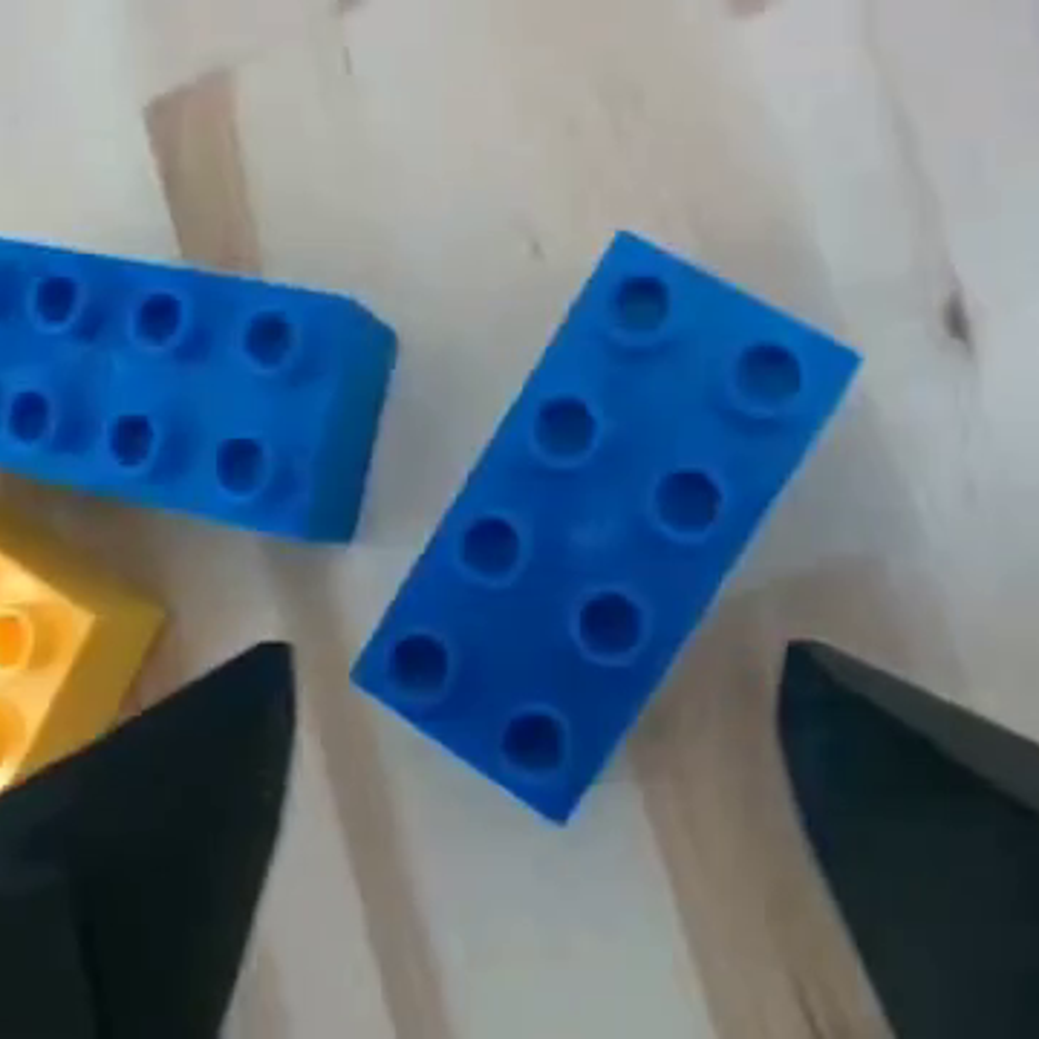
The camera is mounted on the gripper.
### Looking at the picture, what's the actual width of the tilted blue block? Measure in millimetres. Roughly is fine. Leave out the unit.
28

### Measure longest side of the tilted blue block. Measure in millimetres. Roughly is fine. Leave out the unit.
57

